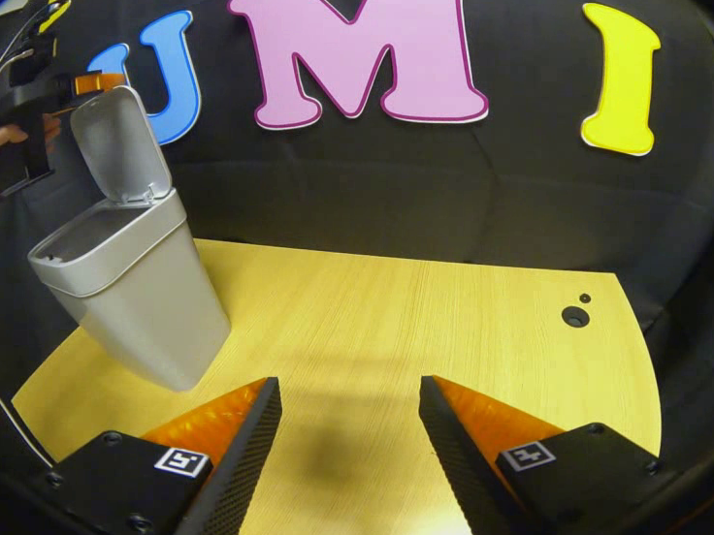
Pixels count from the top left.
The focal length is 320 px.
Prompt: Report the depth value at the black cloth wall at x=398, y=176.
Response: 47.1 cm.

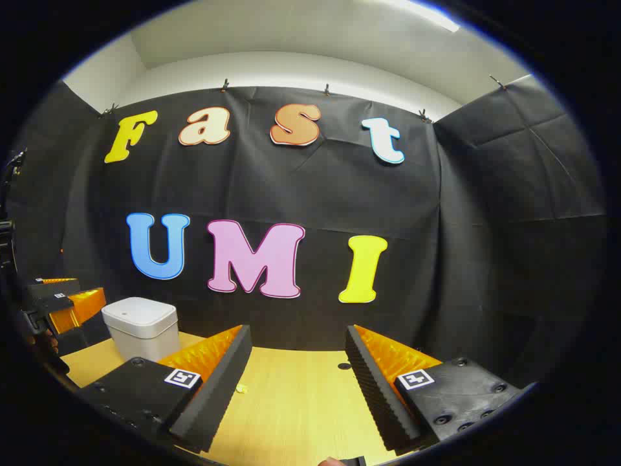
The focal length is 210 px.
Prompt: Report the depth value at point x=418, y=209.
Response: 80.1 cm.

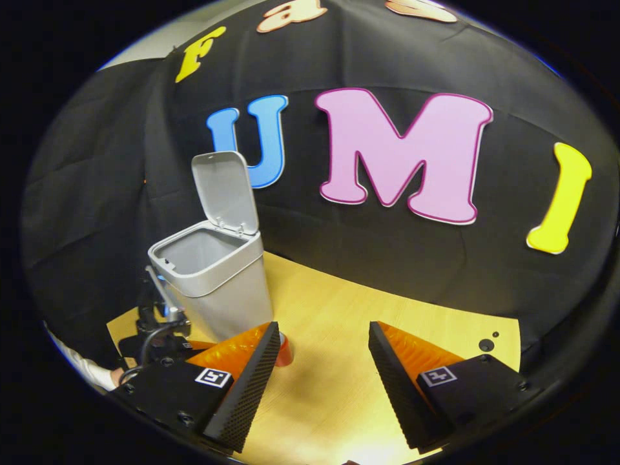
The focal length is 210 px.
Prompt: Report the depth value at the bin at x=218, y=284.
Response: 32.3 cm.

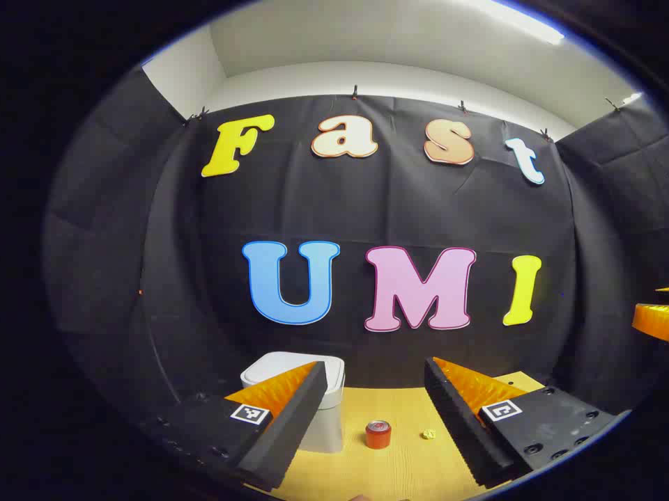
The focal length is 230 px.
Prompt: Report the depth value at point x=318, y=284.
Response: 70.9 cm.

